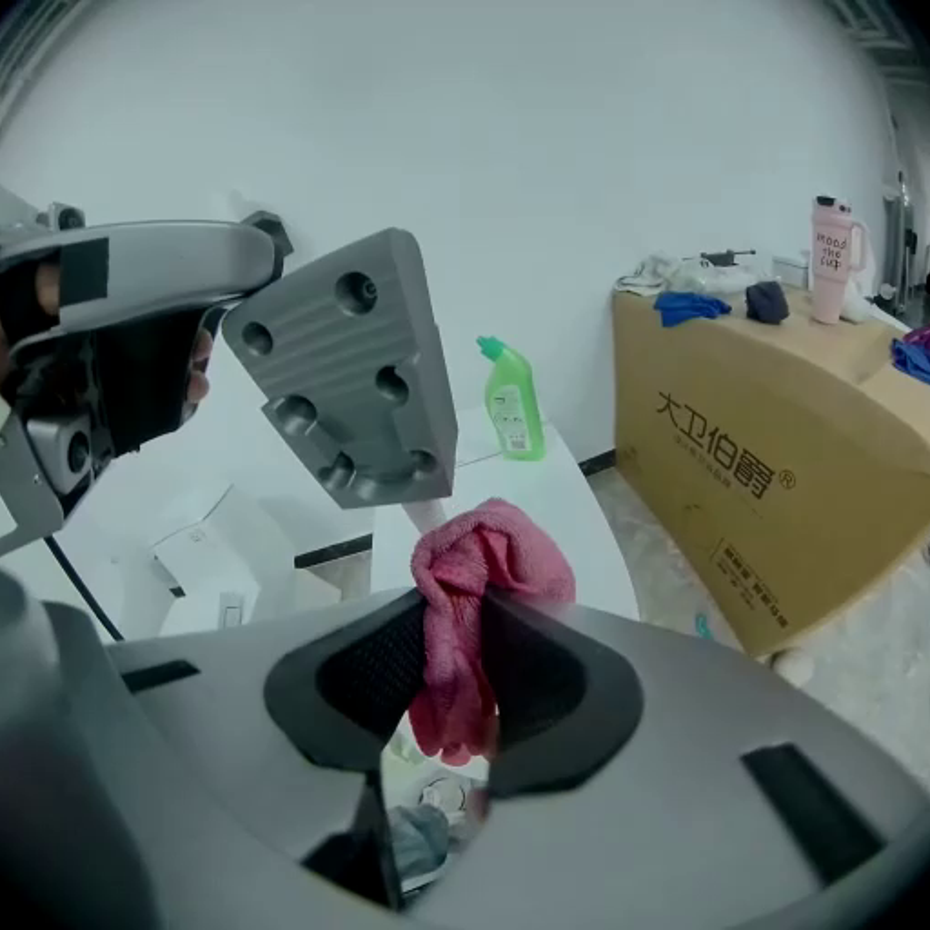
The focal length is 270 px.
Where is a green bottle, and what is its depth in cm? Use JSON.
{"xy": [509, 395], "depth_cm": 40.6}
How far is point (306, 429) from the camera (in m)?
0.089
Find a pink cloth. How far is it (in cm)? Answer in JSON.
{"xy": [489, 544], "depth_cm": 9.9}
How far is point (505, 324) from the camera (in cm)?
63.6
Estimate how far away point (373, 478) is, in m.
0.110
